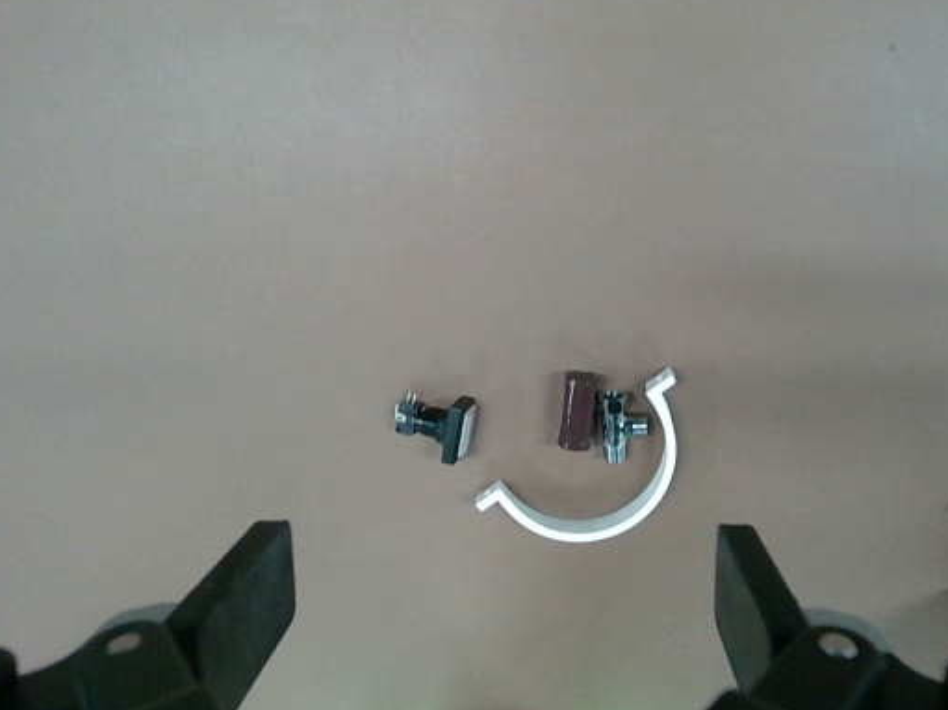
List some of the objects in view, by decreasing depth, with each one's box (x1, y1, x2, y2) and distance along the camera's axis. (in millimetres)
white curved plastic part: [475, 367, 677, 543], 604 mm
metal valve fitting: [599, 391, 649, 463], 592 mm
dark brown cylinder: [558, 371, 597, 450], 582 mm

